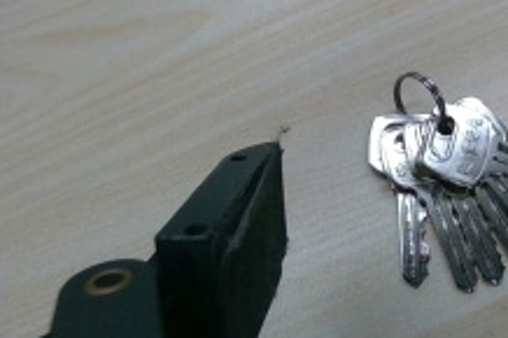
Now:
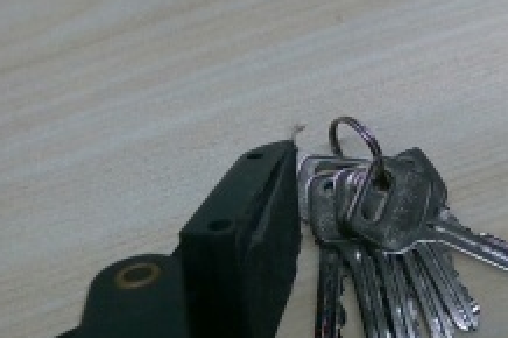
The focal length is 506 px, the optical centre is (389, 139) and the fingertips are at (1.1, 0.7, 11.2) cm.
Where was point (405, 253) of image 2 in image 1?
[477, 186]
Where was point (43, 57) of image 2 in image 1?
[156, 76]
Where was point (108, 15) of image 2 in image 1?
[204, 38]
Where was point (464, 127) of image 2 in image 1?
out of view
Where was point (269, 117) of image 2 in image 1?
[343, 94]
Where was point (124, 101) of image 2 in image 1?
[223, 101]
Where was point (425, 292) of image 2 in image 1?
[501, 222]
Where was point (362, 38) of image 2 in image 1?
[414, 23]
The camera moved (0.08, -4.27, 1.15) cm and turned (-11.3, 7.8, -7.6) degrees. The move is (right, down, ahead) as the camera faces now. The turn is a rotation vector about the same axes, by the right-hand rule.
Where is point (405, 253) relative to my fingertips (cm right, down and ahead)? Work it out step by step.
In image 1: (477, 186)
Lens distortion: small
Without the rotation = (477, 186) rotated by (11.3, -7.8, 7.6) degrees = (407, 93)
Parallax in y = 93 - 253 = -160 px
Pixels from centre = 93 - 139 = -46 px
Depth = (focal length * move down - pixels from centre * move ahead) / parallax = (506 * (-4.27) - (-46) * 1.15) / (-160) = (-2160.62 - (-52.9)) / (-160) = -2107.72 / (-160) = 13.2 cm
Right of the camera = (x - centre x) * depth / focal length = (405 - 389) * 13.2 / 506 = 0.4 cm
Down from the camera = (y - centre y) * depth / focal length = (253 - 139) * 13.2 / 506 = 3.0 cm
Offset = (right, down, depth) - fingertips = (0.4, 3.0, 13.2) - (1.1, 0.7, 11.2) = (-0.7, 2.3, 2.0) cm
Between the fingers? no
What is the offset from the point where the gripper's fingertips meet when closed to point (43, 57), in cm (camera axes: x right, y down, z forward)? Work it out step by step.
In image 1: (156, 76)
Lens distortion: small
Without the rotation = (156, 76) rotated by (11.3, -7.8, 7.6) degrees = (70, -79)
Parallax in y = -79 - 57 = -136 px
Pixels from centre = -79 - 139 = -218 px
Depth = (focal length * move down - pixels from centre * move ahead) / parallax = (506 * (-4.27) - (-218) * 1.15) / (-136) = (-2160.62 - (-250.7)) / (-136) = -1909.92 / (-136) = 14.0 cm
Right of the camera = (x - centre x) * depth / focal length = (43 - 389) * 14.0 / 506 = -9.6 cm
Down from the camera = (y - centre y) * depth / focal length = (57 - 139) * 14.0 / 506 = -2.3 cm
Offset = (right, down, depth) - fingertips = (-9.6, -2.3, 14.0) - (1.1, 0.7, 11.2) = (-10.7, -3.0, 2.8) cm
Between the fingers? no
